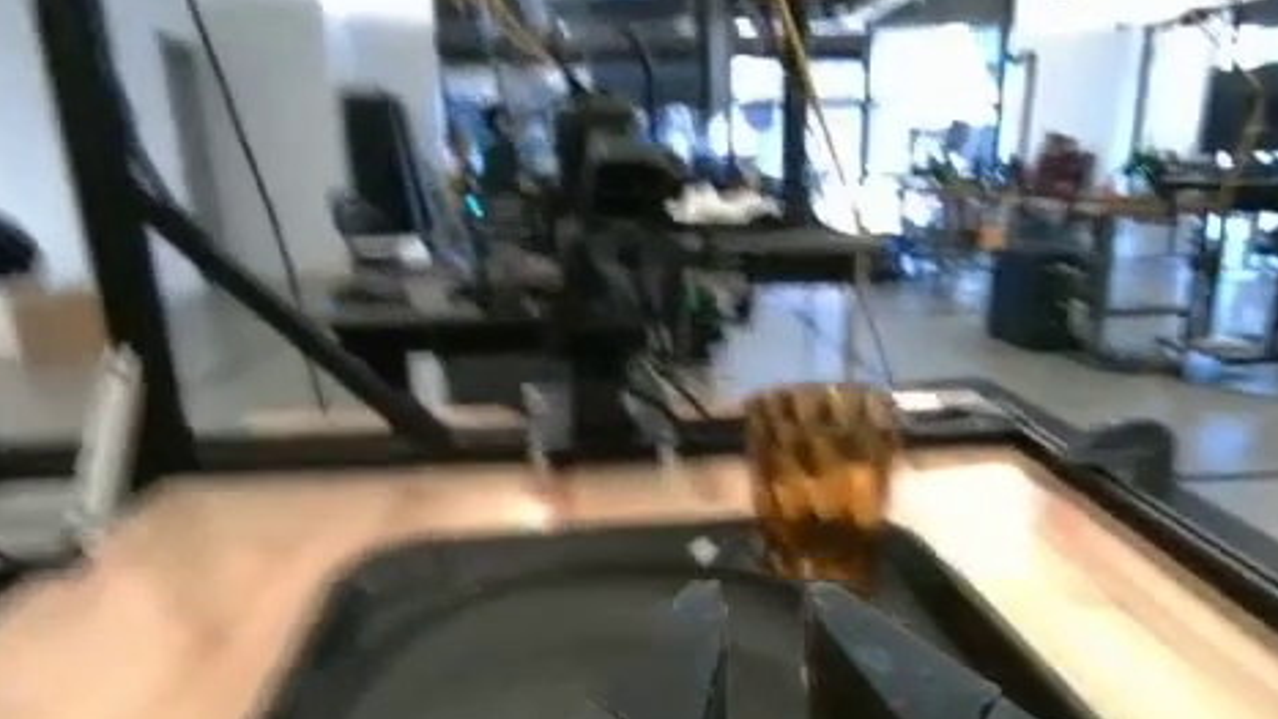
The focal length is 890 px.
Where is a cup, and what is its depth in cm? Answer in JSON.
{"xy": [819, 427], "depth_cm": 50.2}
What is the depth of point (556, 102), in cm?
60.4
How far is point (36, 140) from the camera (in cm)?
446.4
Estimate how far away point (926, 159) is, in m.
5.400
